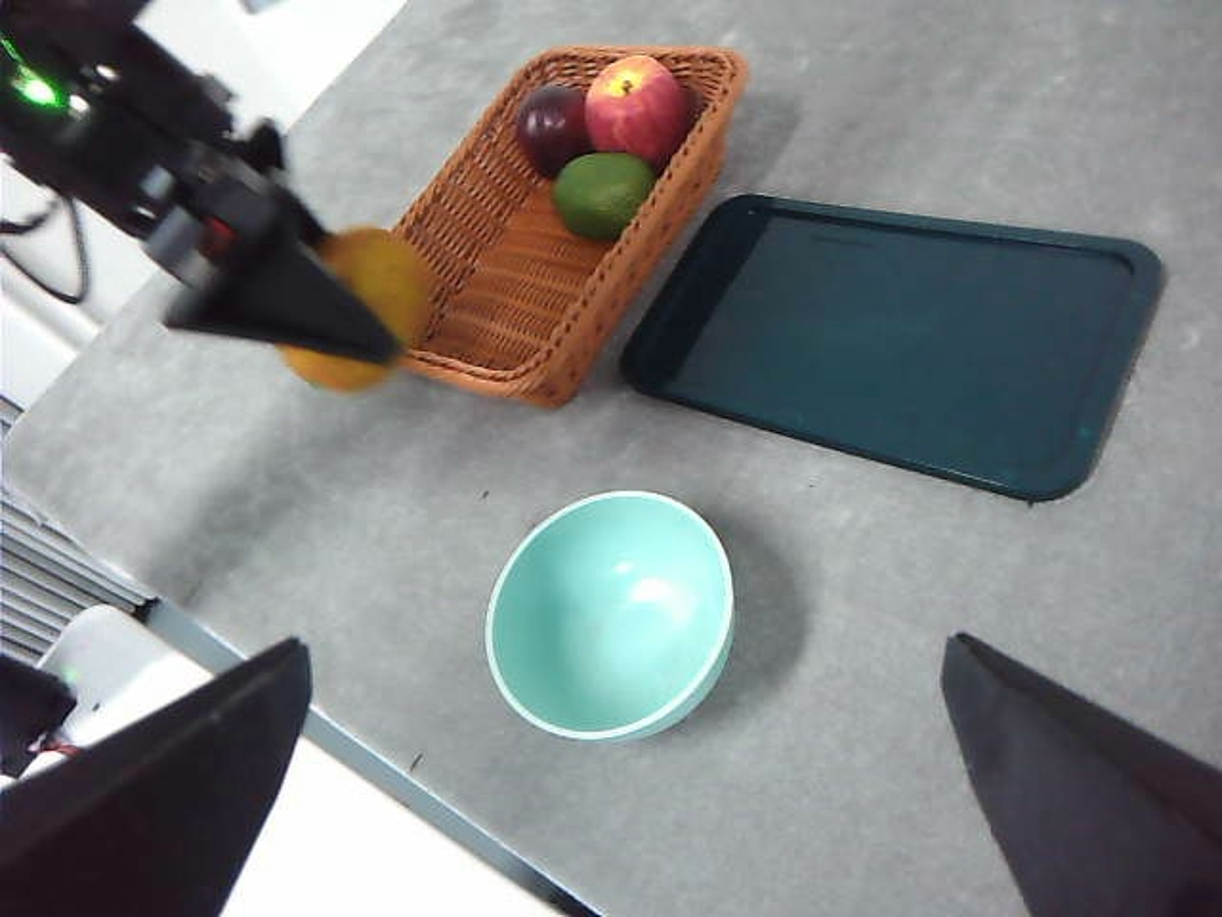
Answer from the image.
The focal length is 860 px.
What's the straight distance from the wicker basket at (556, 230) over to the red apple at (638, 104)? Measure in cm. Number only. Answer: 10.7
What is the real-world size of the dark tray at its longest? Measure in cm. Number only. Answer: 26.8
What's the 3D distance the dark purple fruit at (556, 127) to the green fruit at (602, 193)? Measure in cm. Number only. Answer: 8.1
